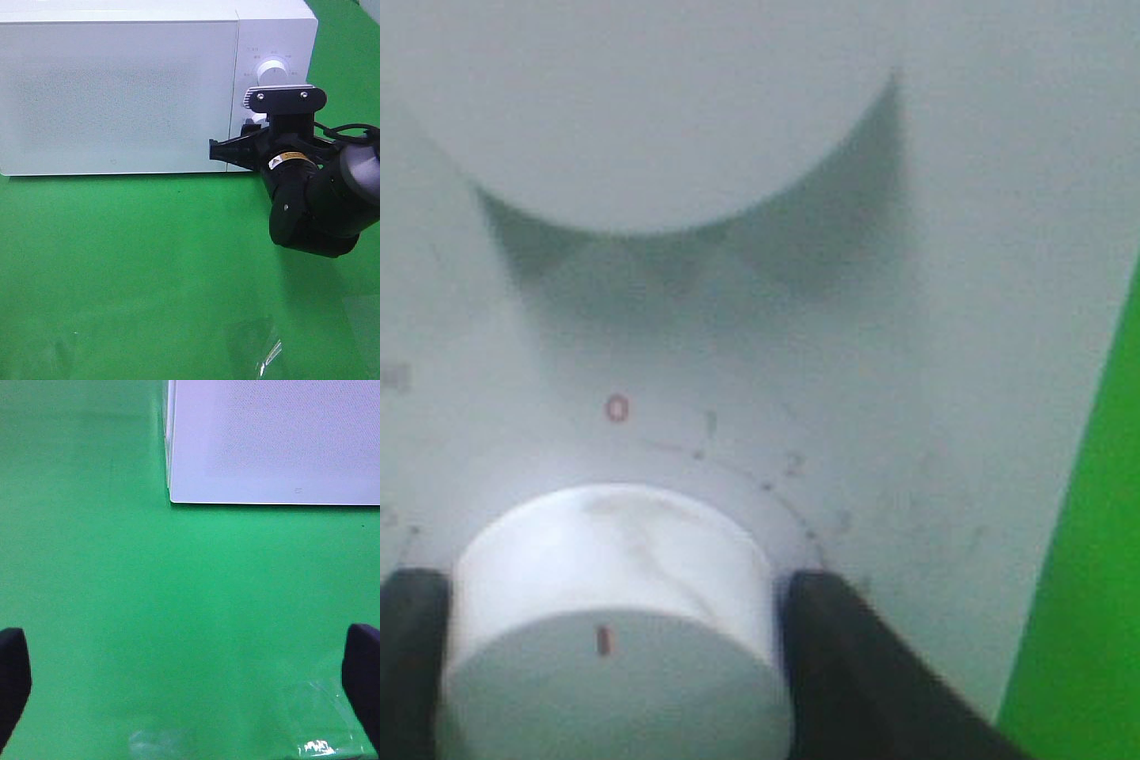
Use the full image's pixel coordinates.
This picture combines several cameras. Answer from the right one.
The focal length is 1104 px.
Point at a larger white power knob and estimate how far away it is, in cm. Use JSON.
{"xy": [635, 27], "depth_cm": 7.2}
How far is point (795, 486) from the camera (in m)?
0.113
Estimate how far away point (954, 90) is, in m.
0.092
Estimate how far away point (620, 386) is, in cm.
10.5
